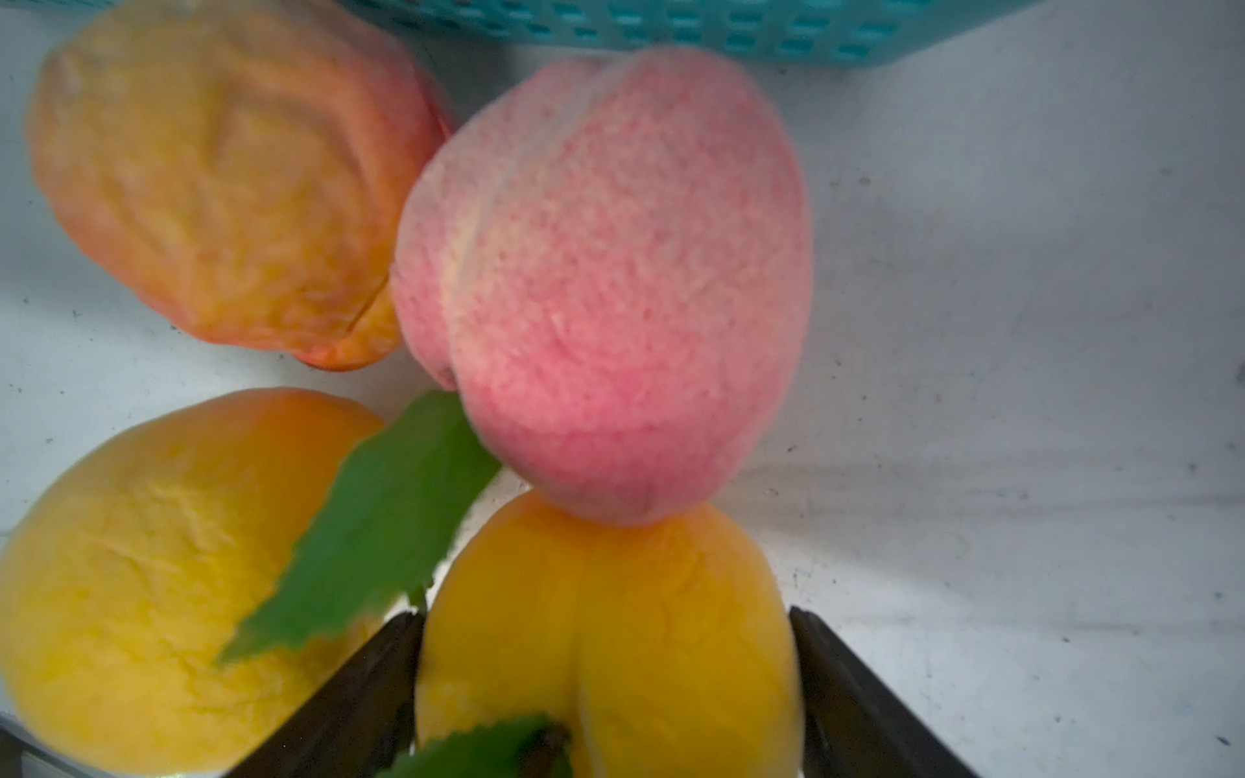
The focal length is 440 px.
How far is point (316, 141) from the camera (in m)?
0.075
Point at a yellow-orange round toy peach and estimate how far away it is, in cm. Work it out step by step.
Pixel: (616, 630)
Opposite edges: (427, 625), (795, 652)
Size in pixels = √((795 − 427)² + (652 − 625)²) = 369 px
Physical size ≈ 6.5 cm
Distance = focal length × physical size / size in pixels = 440 × 6.5 / 369 = 7.8 cm
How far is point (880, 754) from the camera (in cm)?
6.2
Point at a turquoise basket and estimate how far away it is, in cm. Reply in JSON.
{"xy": [853, 34], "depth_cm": 8.1}
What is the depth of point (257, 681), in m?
0.085
